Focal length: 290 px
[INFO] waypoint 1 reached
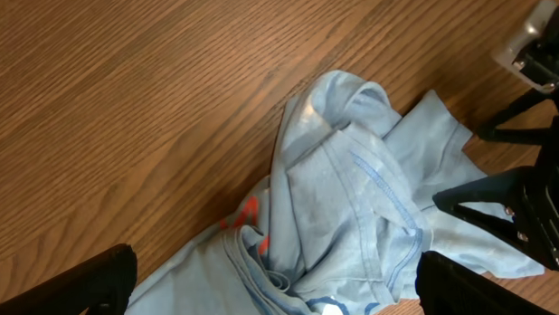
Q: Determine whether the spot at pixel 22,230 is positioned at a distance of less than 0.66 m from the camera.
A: Yes
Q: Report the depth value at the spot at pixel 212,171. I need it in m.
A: Roughly 0.274 m
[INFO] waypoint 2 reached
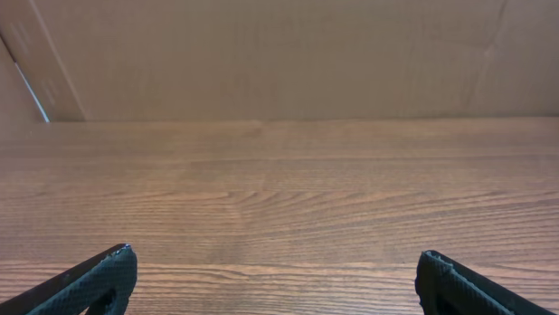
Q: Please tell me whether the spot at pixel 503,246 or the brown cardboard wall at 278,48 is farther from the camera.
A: The brown cardboard wall at 278,48
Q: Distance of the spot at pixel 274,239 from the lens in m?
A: Roughly 0.326 m
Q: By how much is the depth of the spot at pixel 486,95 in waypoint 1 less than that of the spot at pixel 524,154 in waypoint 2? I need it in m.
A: 0.193 m
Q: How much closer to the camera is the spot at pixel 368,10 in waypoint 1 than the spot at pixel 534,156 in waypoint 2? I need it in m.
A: 0.202 m
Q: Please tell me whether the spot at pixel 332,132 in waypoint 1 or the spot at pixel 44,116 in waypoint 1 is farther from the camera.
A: The spot at pixel 44,116 in waypoint 1
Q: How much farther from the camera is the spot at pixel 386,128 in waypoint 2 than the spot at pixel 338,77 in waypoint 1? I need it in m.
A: 0.318 m
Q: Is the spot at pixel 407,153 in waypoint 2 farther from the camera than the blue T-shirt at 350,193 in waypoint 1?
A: Yes
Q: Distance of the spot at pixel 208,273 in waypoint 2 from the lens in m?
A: Roughly 0.288 m
